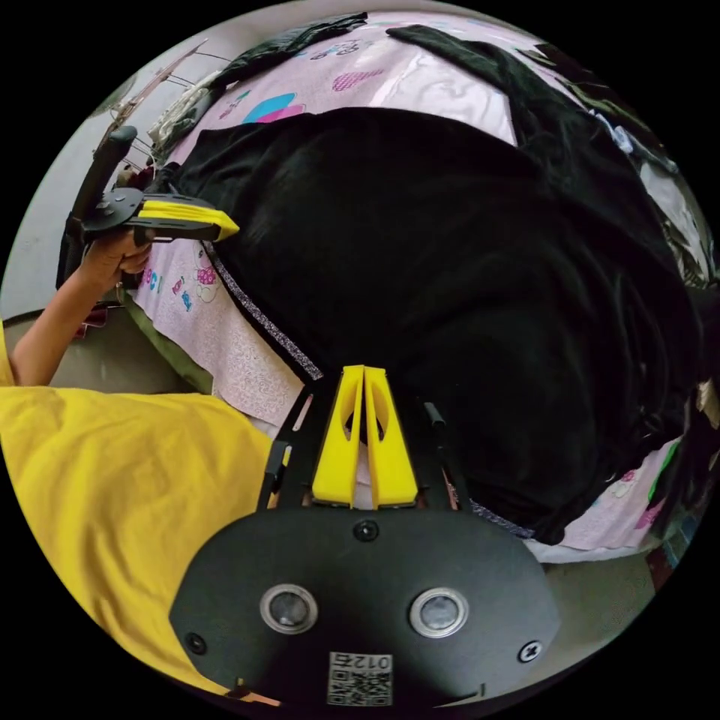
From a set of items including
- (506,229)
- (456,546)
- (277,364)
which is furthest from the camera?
(277,364)

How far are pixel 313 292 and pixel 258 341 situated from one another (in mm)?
102

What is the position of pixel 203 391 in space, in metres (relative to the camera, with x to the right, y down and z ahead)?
(-0.294, 0.046, 0.336)

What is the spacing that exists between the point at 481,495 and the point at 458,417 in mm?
112

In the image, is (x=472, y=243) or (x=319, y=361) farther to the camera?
(x=319, y=361)

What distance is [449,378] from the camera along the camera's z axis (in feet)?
0.628

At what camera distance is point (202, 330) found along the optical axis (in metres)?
0.305

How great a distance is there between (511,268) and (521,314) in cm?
4.5

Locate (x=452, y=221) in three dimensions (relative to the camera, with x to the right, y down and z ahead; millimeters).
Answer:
(91, -140, 162)

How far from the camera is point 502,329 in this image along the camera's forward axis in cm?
16.7

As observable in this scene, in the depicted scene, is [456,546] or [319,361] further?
[319,361]

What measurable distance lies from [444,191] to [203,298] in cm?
38.4

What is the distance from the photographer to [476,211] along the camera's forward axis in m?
0.153

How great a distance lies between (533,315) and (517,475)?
0.552 feet

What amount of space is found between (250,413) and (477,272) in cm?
32.7

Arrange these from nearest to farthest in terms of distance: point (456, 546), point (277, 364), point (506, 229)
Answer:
point (456, 546) → point (506, 229) → point (277, 364)

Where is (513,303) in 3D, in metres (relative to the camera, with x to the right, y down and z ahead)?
(0.146, -0.060, 0.161)

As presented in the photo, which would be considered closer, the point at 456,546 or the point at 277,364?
the point at 456,546

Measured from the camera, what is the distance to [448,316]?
183 mm

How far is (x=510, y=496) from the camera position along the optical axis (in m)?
0.180

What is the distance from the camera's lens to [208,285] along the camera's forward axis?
0.945 feet

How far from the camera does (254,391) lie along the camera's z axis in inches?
10.60

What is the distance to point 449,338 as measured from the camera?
0.610 feet
